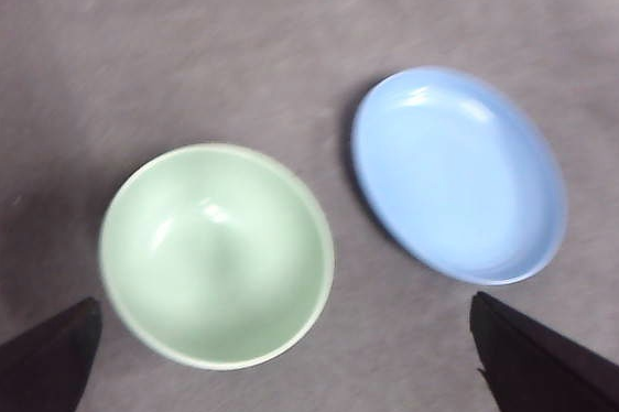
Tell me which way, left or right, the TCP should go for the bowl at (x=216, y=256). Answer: left
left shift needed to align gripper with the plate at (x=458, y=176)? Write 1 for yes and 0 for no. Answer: 0
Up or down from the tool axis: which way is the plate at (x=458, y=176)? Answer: down
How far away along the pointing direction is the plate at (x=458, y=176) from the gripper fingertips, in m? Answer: 0.313
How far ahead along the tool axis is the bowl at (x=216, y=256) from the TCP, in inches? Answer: 7.9
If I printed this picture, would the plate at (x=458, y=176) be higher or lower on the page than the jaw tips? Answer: higher
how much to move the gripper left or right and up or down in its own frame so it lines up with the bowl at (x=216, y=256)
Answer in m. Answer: 0.050 to the left, 0.092 down
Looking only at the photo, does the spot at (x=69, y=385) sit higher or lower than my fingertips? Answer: lower
